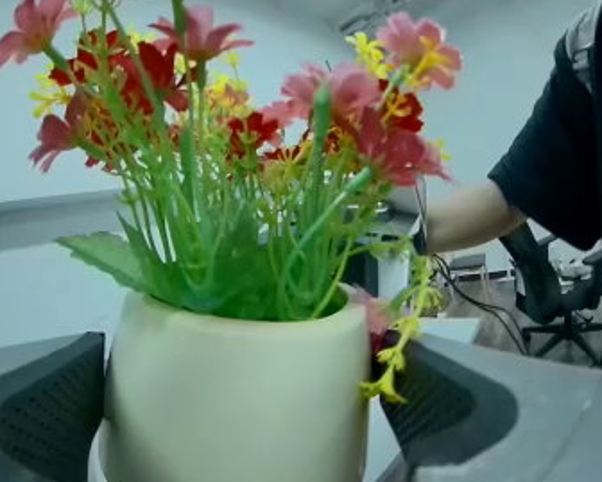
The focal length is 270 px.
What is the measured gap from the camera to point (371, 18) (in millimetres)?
2370

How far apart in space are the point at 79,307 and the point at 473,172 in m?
3.545

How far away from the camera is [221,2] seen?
136.5cm

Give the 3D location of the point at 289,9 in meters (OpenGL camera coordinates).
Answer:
(-0.024, 2.036, -1.892)

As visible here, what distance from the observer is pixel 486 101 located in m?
2.449

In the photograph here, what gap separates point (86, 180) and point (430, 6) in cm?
379.6

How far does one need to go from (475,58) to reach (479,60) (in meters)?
0.046

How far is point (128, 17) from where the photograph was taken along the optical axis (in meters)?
0.916

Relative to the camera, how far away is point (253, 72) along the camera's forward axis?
1.466 m

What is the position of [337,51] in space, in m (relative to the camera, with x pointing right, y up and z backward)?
(0.429, 1.848, -2.298)

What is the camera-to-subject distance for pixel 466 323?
2.620ft

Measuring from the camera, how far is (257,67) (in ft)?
4.920

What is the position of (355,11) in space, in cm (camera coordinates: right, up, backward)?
(65.1, 226.5, -217.0)

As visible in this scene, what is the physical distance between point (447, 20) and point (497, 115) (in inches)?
47.87

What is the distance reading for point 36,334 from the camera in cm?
72.7

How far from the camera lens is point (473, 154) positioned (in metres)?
2.728

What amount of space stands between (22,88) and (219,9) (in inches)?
53.26

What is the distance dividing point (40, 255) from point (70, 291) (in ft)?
0.623
